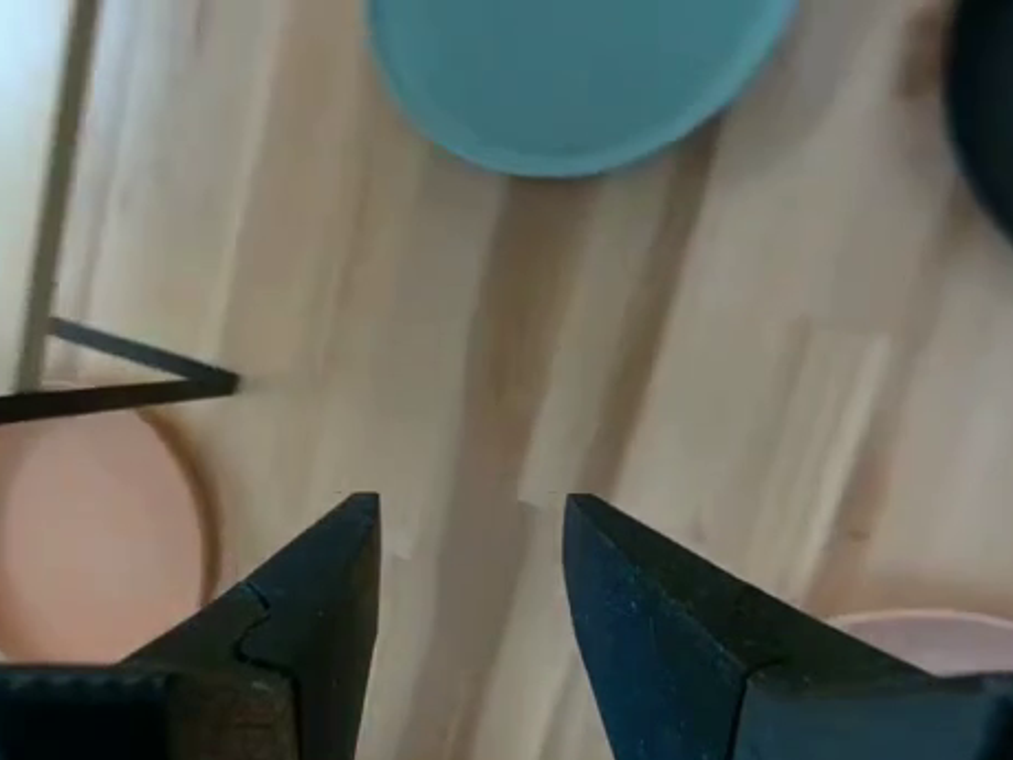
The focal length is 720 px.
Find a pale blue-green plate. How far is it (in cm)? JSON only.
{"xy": [556, 87], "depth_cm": 32.3}
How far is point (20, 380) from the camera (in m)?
0.251
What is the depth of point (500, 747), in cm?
35.8
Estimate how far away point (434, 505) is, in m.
0.359
